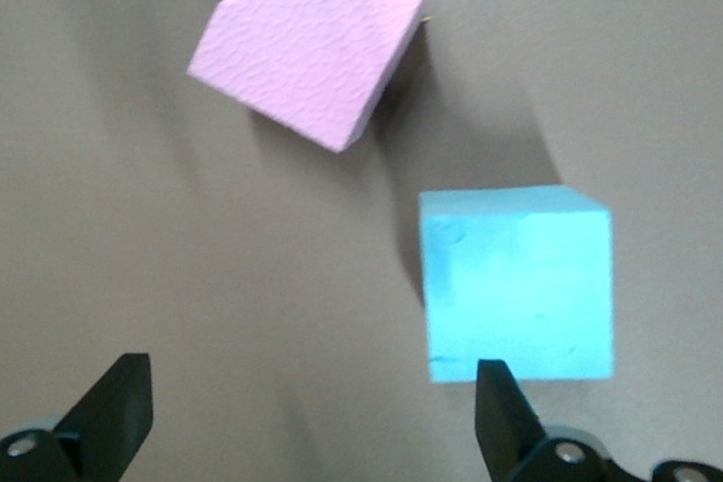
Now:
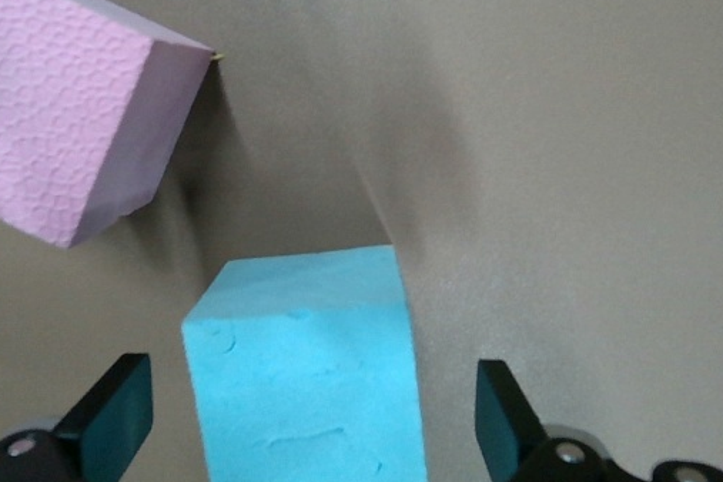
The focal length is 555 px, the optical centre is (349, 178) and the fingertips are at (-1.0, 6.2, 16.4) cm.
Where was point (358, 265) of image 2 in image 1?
[546, 194]
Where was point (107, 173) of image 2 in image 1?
[372, 95]
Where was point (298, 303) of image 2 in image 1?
[513, 209]
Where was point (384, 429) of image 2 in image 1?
[579, 317]
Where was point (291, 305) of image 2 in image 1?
[508, 210]
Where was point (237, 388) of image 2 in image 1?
[461, 273]
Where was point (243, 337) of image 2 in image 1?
[470, 231]
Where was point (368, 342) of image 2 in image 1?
[574, 242]
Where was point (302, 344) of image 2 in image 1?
[519, 239]
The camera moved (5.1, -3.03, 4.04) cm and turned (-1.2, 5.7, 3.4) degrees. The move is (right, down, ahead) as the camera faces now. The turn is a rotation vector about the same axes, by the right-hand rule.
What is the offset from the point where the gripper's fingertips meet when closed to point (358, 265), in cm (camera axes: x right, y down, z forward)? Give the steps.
In image 1: (546, 194)
Lens distortion: small
With the camera's turn undone = (546, 194) rotated by (1.2, -5.7, -3.4) degrees = (486, 172)
Shift in x = 486 - 358 = 128 px
Pixels from centre = 486 - 349 = 137 px
Depth = (focal length * move right - pixels from centre * move ahead) / shift = (555 * 5.1 - 137 * 4.04) / 128 = (2830.5 - 553.48) / 128 = 2277.02 / 128 = 17.8 cm
Right of the camera = (x - centre x) * depth / focal length = (358 - 349) * 17.8 / 555 = 0.3 cm
Down from the camera = (y - centre y) * depth / focal length = (265 - 178) * 17.8 / 555 = 2.8 cm
From the fingertips = (right, down, depth) - fingertips = (0.3, 2.8, 17.8) - (-1.0, 6.2, 16.4) = (1.3, -3.4, 1.4) cm
Between the fingers? no
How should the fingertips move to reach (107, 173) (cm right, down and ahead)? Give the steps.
In image 1: (372, 95)
Lens distortion: small
With the camera's turn undone = (372, 95) rotated by (1.2, -5.7, -3.4) degrees = (311, 83)
Shift in x = 311 - 107 = 204 px
Pixels from centre = 311 - 349 = -38 px
Depth = (focal length * move right - pixels from centre * move ahead) / shift = (555 * 5.1 - (-38) * 4.04) / 204 = (2830.5 - (-153.52)) / 204 = 2984.02 / 204 = 14.6 cm
Right of the camera = (x - centre x) * depth / focal length = (107 - 349) * 14.6 / 555 = -6.4 cm
Down from the camera = (y - centre y) * depth / focal length = (173 - 178) * 14.6 / 555 = -0.1 cm
From the fingertips = (right, down, depth) - fingertips = (-6.4, -0.1, 14.6) - (-1.0, 6.2, 16.4) = (-5.4, -6.3, -1.8) cm
Between the fingers? no
